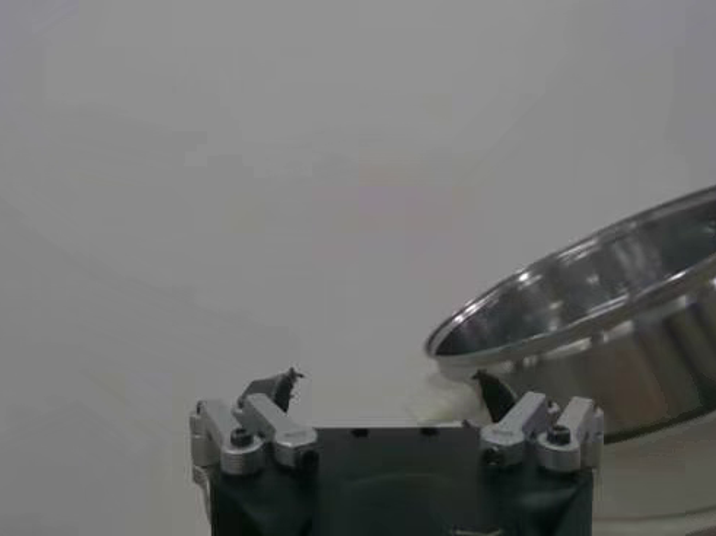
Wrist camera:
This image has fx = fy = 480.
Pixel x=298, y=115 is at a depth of 70cm.
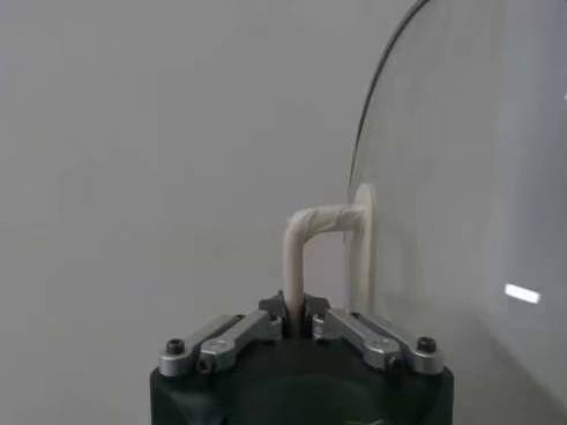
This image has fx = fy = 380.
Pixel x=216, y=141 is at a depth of 53cm.
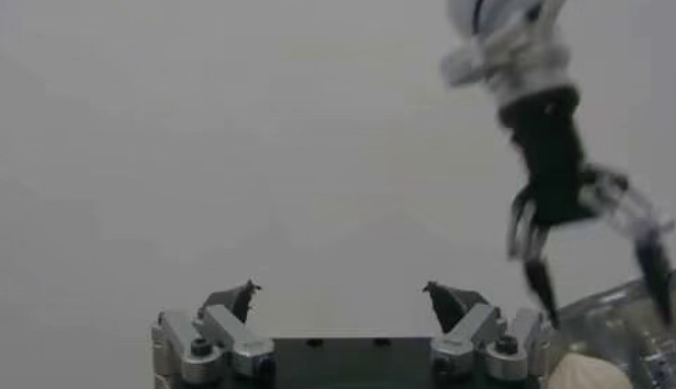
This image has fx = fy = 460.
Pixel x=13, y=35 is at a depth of 64cm.
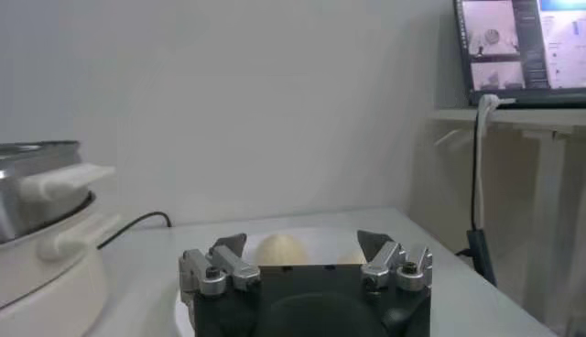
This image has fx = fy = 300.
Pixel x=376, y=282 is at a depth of 15cm.
